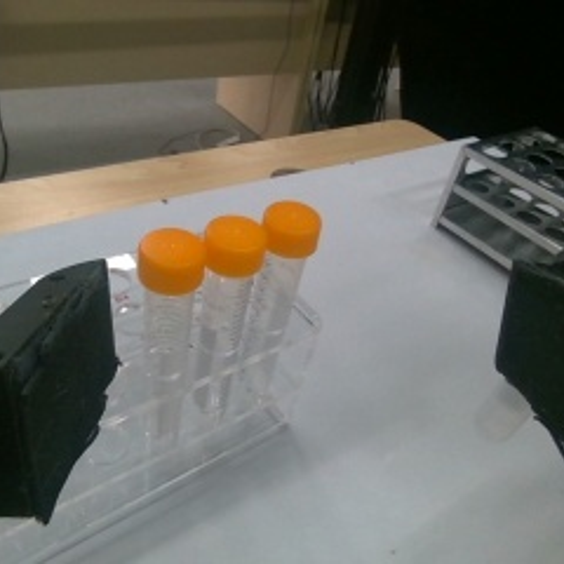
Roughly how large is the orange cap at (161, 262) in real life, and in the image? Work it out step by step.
Actual size: about 1.9 cm
Edge pixels: (139, 262), (203, 262)
Size in the image = 203 - 139 = 64 px
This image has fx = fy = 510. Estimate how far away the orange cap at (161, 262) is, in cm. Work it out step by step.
Depth = focal length * actual size / size in the image = 510 * 1.9 / 64 = 15.1 cm
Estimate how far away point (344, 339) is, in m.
0.310
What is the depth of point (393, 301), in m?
0.344
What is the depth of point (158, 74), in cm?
154.3
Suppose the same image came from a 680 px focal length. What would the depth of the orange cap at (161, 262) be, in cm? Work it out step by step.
Depth = focal length * actual size / size in the image = 680 * 1.9 / 64 = 20.2 cm
